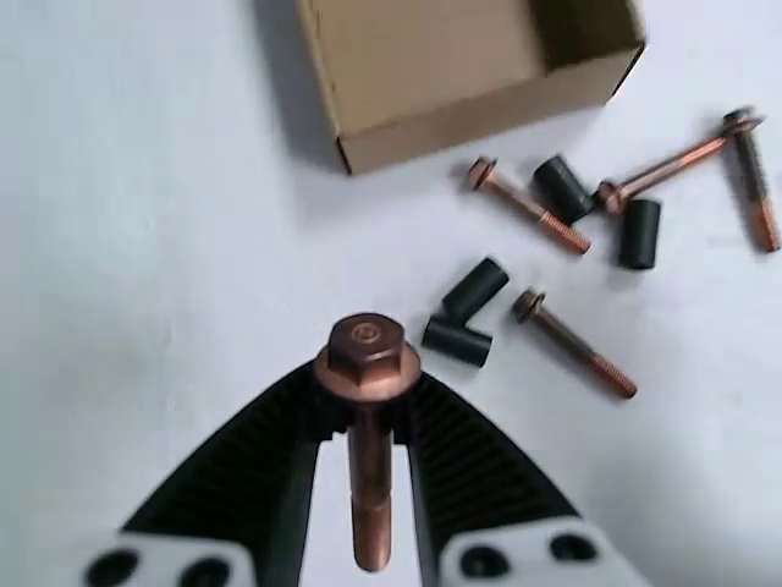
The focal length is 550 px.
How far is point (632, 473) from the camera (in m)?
0.270
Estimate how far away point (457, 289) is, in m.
0.274
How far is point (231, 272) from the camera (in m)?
0.292
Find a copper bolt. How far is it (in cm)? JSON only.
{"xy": [484, 177], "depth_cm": 27.9}
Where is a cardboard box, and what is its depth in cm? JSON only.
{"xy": [422, 76], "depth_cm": 29.3}
